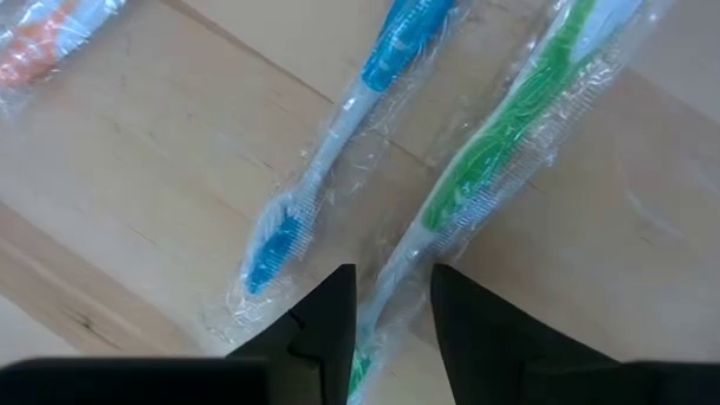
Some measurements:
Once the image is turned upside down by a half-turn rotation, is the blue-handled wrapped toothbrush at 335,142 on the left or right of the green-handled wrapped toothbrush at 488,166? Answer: Right
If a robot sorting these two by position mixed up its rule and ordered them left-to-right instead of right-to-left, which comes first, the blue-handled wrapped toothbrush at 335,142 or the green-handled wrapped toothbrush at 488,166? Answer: The blue-handled wrapped toothbrush
